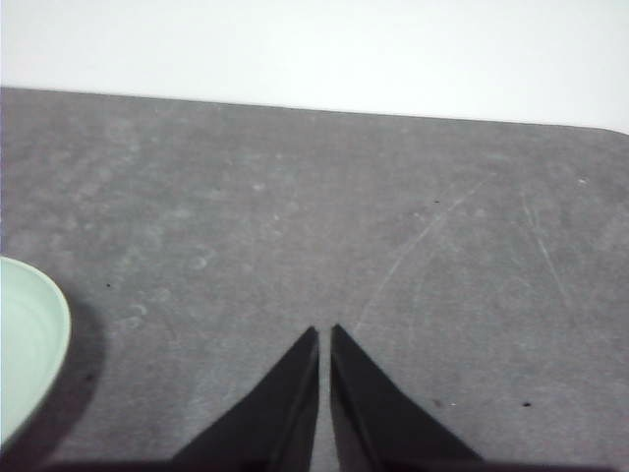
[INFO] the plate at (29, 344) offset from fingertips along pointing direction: 120 mm.
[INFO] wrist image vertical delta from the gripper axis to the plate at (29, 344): Down 85 mm.
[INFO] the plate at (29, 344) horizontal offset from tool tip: Left 176 mm.
